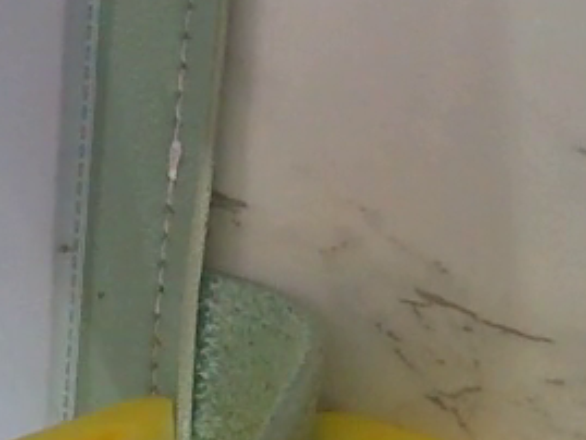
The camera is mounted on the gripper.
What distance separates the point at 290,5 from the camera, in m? approximately 0.083m
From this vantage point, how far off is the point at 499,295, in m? approximately 0.084m
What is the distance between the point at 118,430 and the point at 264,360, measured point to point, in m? approximately 0.017m
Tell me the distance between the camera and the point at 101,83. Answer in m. approximately 0.088m
